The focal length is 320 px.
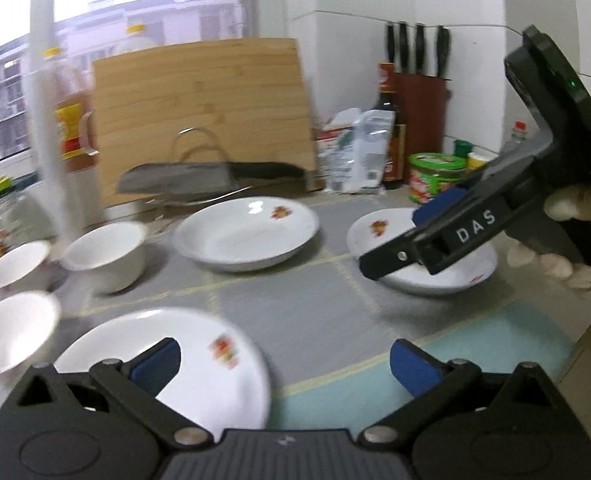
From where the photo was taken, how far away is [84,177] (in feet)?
1.55

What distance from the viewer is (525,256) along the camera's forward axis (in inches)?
6.89

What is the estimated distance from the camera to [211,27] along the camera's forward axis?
0.58 metres

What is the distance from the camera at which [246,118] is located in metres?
0.49

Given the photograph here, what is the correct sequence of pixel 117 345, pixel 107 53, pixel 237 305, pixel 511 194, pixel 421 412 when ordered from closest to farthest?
1. pixel 421 412
2. pixel 511 194
3. pixel 117 345
4. pixel 237 305
5. pixel 107 53

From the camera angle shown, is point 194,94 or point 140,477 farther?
point 194,94

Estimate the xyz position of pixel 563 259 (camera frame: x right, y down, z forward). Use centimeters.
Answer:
(17.1, 0.8, 15.2)

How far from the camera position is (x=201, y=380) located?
0.23 meters

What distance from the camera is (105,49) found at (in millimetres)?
501

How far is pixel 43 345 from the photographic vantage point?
0.19m

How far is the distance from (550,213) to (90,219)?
0.64 m

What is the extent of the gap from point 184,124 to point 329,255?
0.30 meters

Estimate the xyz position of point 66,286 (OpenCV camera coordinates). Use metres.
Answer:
(-0.298, 0.055, 0.340)

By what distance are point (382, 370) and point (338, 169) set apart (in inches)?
15.45

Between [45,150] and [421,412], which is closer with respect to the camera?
[421,412]

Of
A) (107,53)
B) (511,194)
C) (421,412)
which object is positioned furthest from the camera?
(107,53)

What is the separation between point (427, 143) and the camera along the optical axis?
1.932 feet

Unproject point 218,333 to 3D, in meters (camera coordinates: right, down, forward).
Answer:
(-0.061, 0.074, 0.243)

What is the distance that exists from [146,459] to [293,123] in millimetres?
530

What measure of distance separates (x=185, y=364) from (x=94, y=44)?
2.187 feet

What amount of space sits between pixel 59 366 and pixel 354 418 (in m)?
0.24

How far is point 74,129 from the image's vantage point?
0.44 metres
